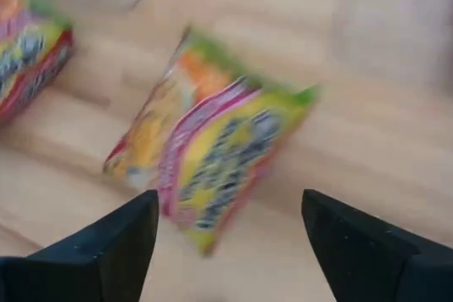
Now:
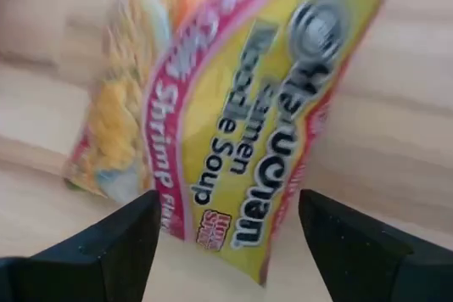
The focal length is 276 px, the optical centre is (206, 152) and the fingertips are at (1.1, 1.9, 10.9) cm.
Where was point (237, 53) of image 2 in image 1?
[221, 127]
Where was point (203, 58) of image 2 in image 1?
[203, 124]
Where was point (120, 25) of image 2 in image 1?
[160, 92]
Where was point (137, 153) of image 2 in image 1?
[154, 163]
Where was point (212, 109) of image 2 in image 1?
[202, 151]
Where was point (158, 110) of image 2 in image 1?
[172, 145]
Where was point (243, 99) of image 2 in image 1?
[219, 150]
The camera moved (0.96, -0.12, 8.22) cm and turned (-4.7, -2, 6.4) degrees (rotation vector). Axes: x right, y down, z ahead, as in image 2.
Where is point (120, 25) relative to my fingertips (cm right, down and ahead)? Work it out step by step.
Match in image 1: (160, 92)
Lens distortion: small
With the camera's turn undone = (160, 92) rotated by (4.7, 2, -6.4) degrees = (161, 73)
Parallax in y = 73 − 25 = 48 px
Pixels from centre = 73 − 152 = -79 px
Depth = (focal length × move down − pixels from centre × move ahead) ÷ parallax = (276 × (-0.12) − (-79) × 8.22) ÷ 48 = (-33.12 − (-649.38)) ÷ 48 = 616.26 ÷ 48 = 12.8 cm
Right of the camera ≈ -4.1 cm
Down from the camera ≈ -6.0 cm
From the fingertips = (right, down, depth) − fingertips = (-4.1, -6.0, 12.8) − (1.1, 1.9, 10.9) = (-5.2, -7.9, 1.9) cm
Between the fingers? no
